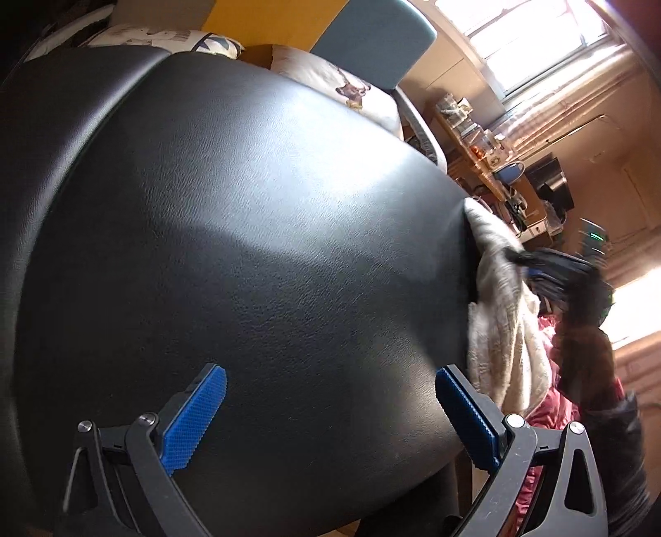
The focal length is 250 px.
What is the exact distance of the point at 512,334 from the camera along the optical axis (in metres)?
0.274

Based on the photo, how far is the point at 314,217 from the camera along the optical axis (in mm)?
228

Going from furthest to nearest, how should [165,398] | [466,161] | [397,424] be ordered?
[466,161], [397,424], [165,398]

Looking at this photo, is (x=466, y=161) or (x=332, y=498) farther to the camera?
(x=466, y=161)

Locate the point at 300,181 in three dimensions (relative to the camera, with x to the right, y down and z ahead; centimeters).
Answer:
(-3.1, -10.4, 23.5)

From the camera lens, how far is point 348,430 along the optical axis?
0.565ft

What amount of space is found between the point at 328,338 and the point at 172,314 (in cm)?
11.4

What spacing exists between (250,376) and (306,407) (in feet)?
0.147

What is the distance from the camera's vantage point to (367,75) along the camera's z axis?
68.8cm

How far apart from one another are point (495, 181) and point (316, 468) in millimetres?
1639

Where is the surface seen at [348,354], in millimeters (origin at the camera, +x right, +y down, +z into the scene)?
(13, 54, 197)

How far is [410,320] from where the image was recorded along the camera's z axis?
0.838ft

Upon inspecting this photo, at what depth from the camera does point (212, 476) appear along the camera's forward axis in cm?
10.8

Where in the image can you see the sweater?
(504, 314)

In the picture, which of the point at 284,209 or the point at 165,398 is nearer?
the point at 165,398

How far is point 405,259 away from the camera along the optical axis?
288 mm

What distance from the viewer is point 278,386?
157 mm

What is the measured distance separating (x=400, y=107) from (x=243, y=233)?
91.0 centimetres
